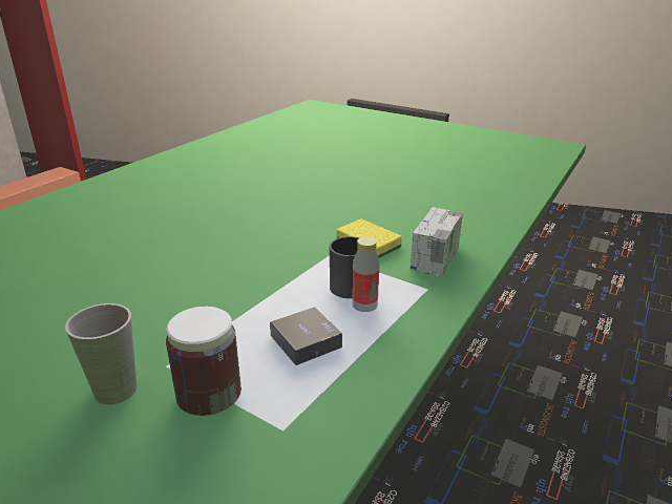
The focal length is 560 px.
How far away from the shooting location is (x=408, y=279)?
3.318ft

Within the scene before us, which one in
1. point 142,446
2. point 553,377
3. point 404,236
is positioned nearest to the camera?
point 142,446

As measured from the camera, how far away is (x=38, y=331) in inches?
34.63

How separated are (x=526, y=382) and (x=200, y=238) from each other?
1.28m

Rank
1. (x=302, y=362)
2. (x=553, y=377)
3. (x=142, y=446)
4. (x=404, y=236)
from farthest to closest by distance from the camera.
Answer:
(x=553, y=377), (x=404, y=236), (x=302, y=362), (x=142, y=446)

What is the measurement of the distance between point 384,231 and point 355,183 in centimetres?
32.6

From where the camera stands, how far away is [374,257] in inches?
34.79

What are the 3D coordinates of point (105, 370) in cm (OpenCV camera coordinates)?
(-28.4, 14.6, 70.7)

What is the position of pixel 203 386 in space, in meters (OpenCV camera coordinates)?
(-0.161, 0.164, 0.691)

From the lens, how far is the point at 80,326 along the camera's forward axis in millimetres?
727

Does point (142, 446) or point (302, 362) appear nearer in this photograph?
point (142, 446)

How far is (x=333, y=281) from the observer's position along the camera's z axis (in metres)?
0.96

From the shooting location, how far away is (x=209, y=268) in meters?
1.05

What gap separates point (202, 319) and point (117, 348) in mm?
108

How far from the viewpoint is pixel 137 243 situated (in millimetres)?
1134

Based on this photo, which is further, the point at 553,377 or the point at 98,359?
the point at 553,377

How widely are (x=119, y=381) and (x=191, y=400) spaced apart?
0.10 m

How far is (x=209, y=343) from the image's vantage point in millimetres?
669

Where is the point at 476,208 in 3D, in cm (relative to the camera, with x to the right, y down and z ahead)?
(32.5, -10.1, 128.8)

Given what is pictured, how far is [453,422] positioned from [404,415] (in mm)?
1103

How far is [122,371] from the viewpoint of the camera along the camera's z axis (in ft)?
2.37

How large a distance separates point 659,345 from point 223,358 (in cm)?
195.3

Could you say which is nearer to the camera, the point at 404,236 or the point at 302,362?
the point at 302,362
